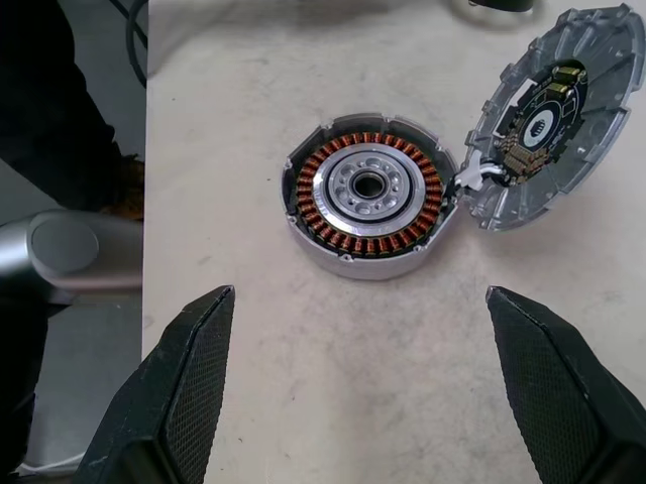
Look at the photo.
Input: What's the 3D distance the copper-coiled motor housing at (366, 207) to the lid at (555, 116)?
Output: about 3.5 inches
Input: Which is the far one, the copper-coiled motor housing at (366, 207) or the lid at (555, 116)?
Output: the copper-coiled motor housing
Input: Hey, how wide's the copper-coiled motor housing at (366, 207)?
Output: about 3.3 inches
